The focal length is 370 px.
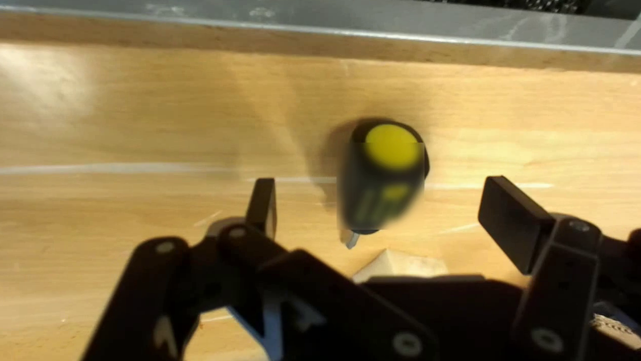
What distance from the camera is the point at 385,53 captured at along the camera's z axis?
0.16m

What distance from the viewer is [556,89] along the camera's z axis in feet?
0.58

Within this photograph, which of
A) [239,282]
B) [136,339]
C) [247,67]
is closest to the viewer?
[136,339]

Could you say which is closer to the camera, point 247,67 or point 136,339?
point 136,339

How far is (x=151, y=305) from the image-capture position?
8.3 centimetres

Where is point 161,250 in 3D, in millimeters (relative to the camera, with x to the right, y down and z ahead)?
(-44, 19, 103)

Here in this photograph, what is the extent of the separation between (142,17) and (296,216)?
125mm

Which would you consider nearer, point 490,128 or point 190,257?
point 190,257

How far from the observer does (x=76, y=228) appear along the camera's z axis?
0.668 feet

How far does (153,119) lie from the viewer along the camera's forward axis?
0.16 m

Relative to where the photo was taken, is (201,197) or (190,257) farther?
(201,197)

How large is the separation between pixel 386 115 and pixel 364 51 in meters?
0.03

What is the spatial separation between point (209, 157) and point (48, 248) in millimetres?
116

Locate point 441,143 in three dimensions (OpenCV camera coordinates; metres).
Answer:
(0.062, -0.019, 0.192)

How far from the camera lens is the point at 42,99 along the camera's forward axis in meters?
0.15

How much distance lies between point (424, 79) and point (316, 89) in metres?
0.05

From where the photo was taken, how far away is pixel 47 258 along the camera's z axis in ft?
0.71

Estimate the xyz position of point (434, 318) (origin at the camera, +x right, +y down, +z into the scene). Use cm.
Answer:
(2.6, 3.1, 8.3)

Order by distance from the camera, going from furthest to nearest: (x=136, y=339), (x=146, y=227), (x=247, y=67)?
(x=146, y=227), (x=247, y=67), (x=136, y=339)

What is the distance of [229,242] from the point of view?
0.11 metres

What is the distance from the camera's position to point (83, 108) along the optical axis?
6.10 inches

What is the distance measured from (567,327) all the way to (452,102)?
12.4 cm

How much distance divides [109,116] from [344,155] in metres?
0.10
